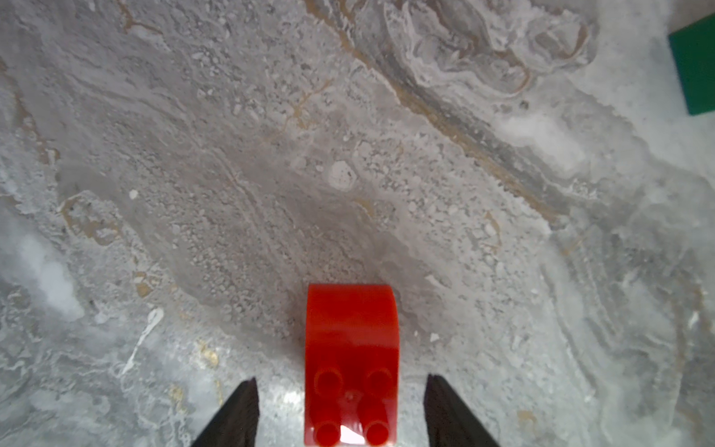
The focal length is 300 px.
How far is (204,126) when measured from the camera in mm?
105

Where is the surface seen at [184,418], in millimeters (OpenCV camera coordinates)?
(-66, 70, 112)

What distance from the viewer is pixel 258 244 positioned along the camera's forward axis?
0.361 feet

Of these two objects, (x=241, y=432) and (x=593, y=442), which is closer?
(x=241, y=432)

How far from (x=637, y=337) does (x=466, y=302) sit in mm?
75

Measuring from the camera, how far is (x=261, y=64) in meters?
0.10

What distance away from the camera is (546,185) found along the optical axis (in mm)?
121

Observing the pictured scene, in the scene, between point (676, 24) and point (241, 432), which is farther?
point (676, 24)

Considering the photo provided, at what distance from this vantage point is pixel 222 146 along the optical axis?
0.11 metres

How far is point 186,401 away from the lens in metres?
0.11

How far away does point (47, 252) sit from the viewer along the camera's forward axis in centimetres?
10.2

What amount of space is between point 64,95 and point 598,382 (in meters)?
0.23

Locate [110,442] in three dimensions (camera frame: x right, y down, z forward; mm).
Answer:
(-94, 78, 109)

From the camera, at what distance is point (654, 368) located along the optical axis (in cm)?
13.3

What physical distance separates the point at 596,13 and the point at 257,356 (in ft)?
0.58

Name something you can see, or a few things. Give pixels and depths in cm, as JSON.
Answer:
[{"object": "red brick", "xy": [350, 341], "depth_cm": 9.5}]

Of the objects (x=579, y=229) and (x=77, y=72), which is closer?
(x=77, y=72)

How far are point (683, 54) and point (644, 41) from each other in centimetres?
1.4
